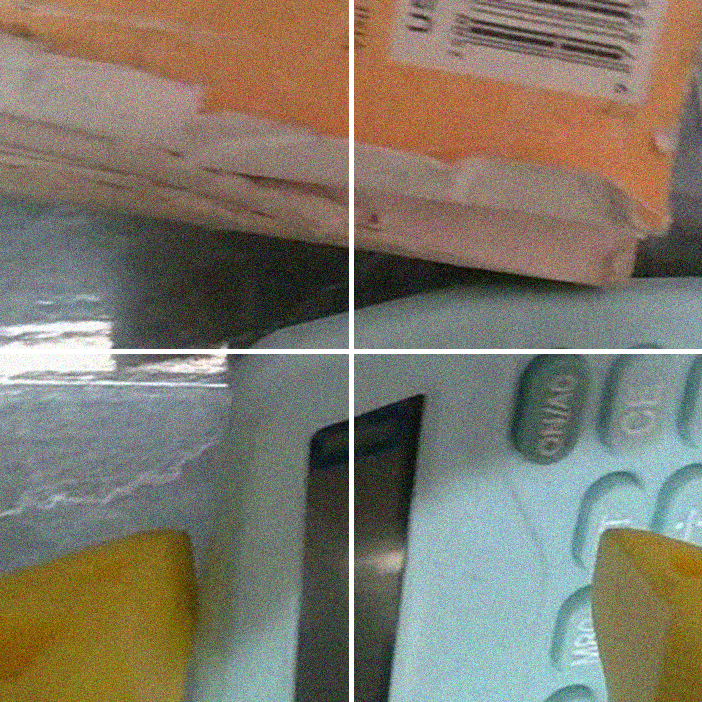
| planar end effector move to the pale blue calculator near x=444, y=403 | Right by 0.6 centimeters / up by 1.3 centimeters |
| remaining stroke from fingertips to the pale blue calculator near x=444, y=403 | 1.5 centimeters |
